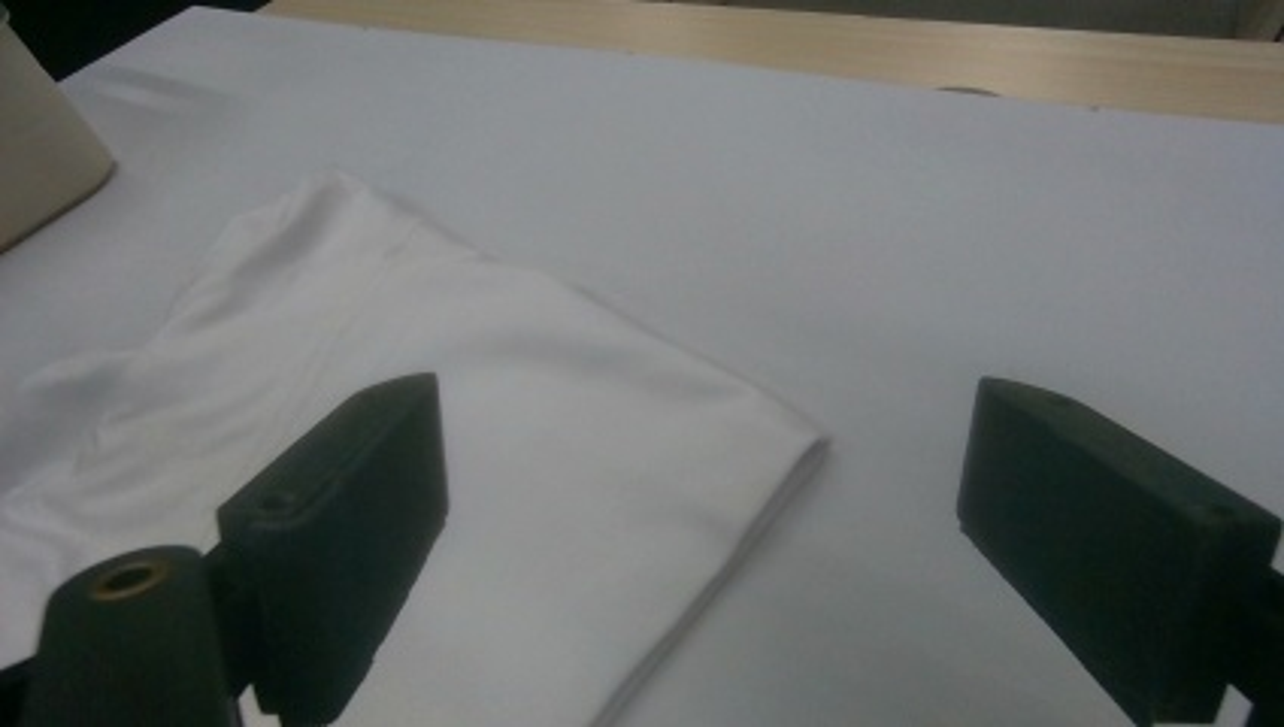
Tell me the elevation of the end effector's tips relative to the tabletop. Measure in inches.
2.5
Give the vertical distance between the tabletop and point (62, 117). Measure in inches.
1.3
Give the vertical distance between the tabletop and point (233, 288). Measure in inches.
0.8
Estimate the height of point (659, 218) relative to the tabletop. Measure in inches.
0.0
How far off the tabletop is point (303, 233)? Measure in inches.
0.8
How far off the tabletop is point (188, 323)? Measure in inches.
0.6
